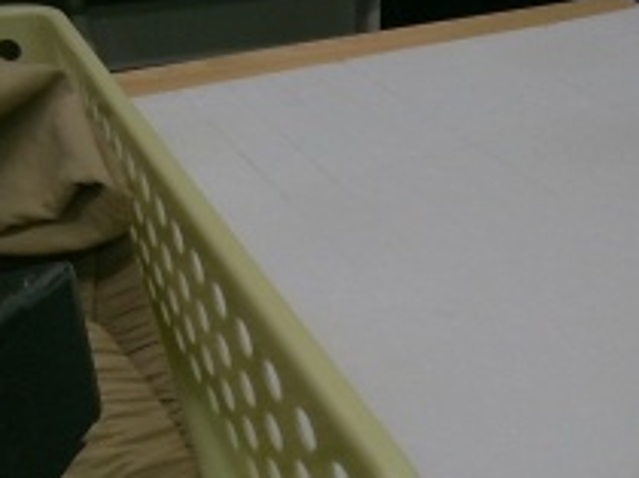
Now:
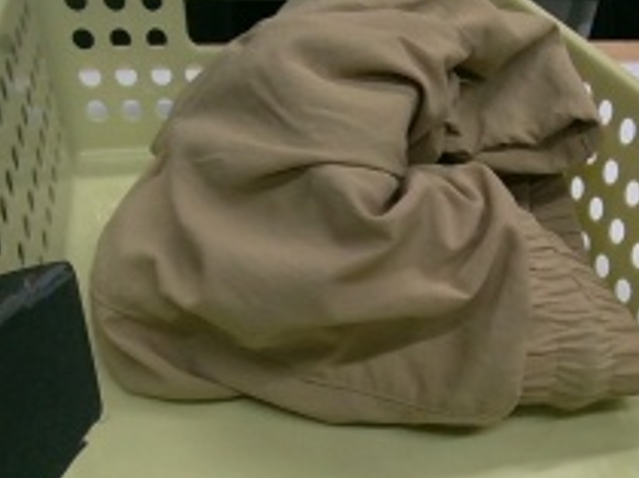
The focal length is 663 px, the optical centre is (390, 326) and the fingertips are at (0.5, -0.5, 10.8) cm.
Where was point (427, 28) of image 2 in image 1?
out of view
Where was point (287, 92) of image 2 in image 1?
out of view
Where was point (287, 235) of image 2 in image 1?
out of view
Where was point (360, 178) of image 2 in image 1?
out of view
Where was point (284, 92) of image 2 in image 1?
out of view
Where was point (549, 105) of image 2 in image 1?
[57, 169]
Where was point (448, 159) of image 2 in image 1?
out of view
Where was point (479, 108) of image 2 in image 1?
out of view
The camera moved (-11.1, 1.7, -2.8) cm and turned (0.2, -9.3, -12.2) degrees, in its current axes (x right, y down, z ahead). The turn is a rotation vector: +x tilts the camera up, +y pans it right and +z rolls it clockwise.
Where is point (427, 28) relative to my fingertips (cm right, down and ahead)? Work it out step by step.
Same point in image 1: out of view, so can't triangulate
Depth ≈ 19.5 cm
Right of the camera = (x - centre x) * depth / focal length = (427 - 390) * 19.5 / 663 = 1.1 cm
Down from the camera = (y - centre y) * depth / focal length = (28 - 326) * 19.5 / 663 = -8.8 cm
Offset = (right, down, depth) - fingertips = (1.1, -8.8, 19.5) - (0.5, -0.5, 10.8) = (0.6, -8.3, 8.7) cm
Would closing now pinch that exact spot? no
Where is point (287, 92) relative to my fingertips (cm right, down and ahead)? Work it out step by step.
Same point in image 1: out of view, so can't triangulate
Depth ≈ 17.6 cm
Right of the camera = (x - centre x) * depth / focal length = (287 - 390) * 17.6 / 663 = -2.7 cm
Down from the camera = (y - centre y) * depth / focal length = (92 - 326) * 17.6 / 663 = -6.2 cm
Offset = (right, down, depth) - fingertips = (-2.7, -6.2, 17.6) - (0.5, -0.5, 10.8) = (-3.2, -5.7, 6.8) cm
Would closing now pinch that exact spot? no
